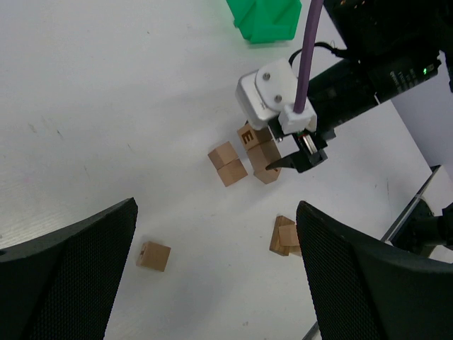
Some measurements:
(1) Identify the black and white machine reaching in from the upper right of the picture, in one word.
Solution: robot
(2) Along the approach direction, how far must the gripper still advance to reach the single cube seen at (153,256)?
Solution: 52 mm from the fingertips.
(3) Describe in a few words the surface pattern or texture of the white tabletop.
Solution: plain and smooth
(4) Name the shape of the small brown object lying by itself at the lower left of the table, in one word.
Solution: cube
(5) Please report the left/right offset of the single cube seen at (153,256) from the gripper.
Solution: Looks like 81 mm left.
